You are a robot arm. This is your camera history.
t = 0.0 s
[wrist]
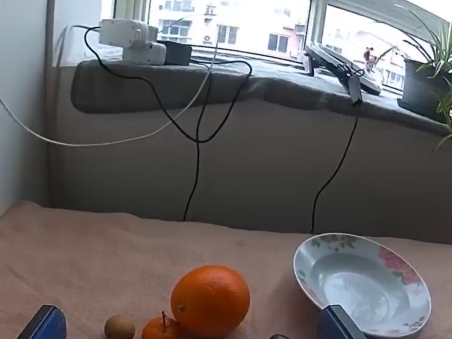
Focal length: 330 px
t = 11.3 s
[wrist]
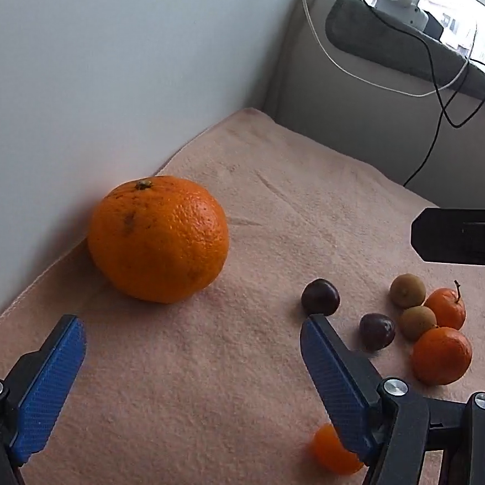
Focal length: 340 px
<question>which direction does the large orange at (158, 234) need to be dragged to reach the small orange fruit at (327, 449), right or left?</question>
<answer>right</answer>
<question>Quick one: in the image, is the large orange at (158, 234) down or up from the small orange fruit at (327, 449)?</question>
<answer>up</answer>
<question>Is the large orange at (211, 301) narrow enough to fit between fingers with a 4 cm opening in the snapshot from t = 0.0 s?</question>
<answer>no</answer>
